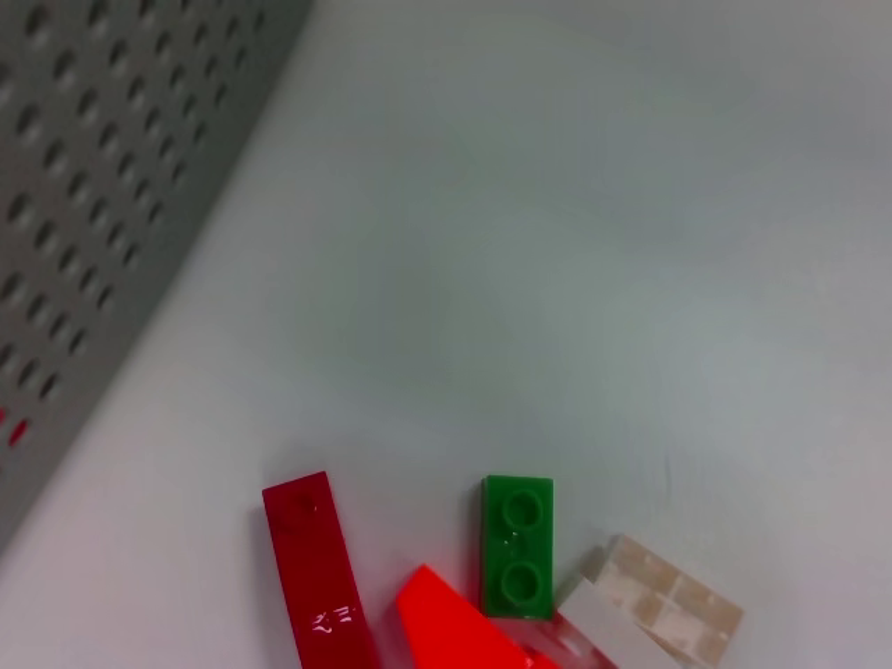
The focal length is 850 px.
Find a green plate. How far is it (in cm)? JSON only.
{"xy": [519, 544], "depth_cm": 19.0}
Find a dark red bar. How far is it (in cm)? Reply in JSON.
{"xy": [319, 572], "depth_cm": 18.4}
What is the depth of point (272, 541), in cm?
18.7
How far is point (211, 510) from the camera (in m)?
0.198
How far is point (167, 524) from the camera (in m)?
0.196
